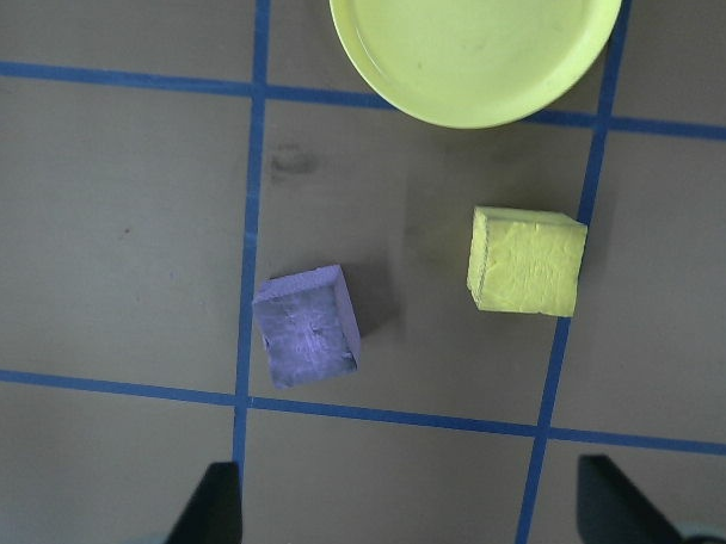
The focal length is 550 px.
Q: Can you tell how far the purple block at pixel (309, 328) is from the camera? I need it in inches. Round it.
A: Estimated at 14 in.
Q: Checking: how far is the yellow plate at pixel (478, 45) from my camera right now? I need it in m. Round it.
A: I'd say 0.37 m.
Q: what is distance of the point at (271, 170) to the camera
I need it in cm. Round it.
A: Depth: 40 cm.
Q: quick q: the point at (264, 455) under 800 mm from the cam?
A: Yes
